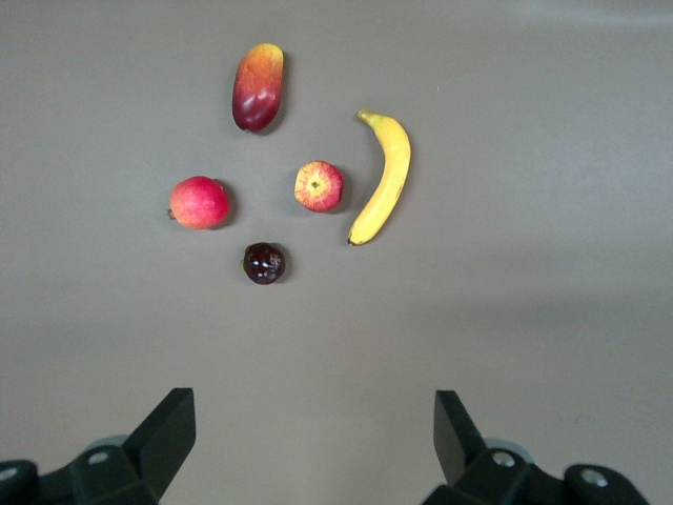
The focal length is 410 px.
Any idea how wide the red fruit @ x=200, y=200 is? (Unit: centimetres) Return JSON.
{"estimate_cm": 7.9}
